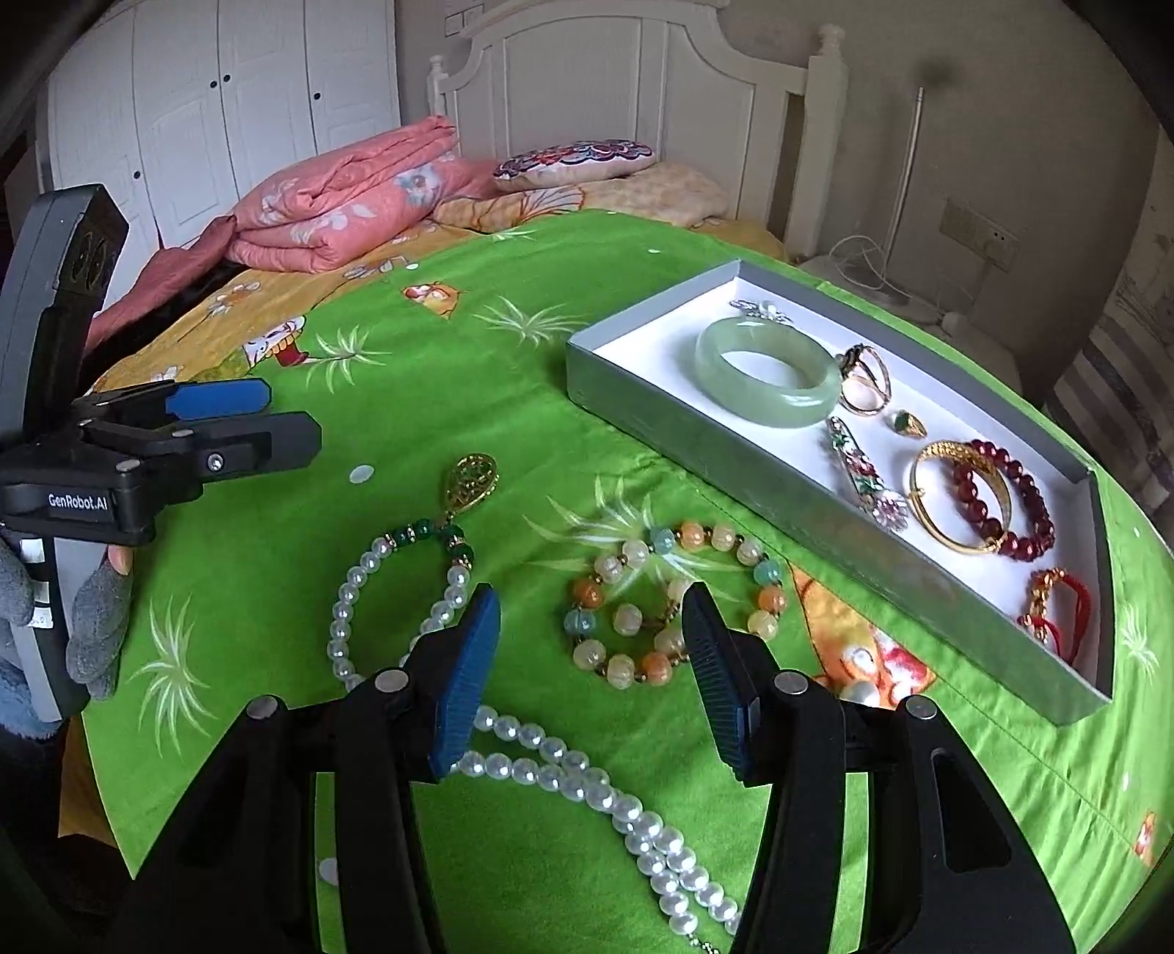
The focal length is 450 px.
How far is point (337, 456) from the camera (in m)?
0.186
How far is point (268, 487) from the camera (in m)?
0.174
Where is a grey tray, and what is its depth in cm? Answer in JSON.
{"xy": [808, 507], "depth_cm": 14.4}
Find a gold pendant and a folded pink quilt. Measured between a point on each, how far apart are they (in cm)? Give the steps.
Gold pendant: at (470, 481), depth ≈ 17.0 cm
Folded pink quilt: at (345, 199), depth ≈ 74.4 cm
Offset across the image ≈ 80.4 cm
Depth offset = 74.4 - 17.0 = 57.4 cm
Distance = √(offset across the image² + depth offset²) = √(80.4² + 57.4²) = 98.8 cm
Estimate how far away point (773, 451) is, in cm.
18.8
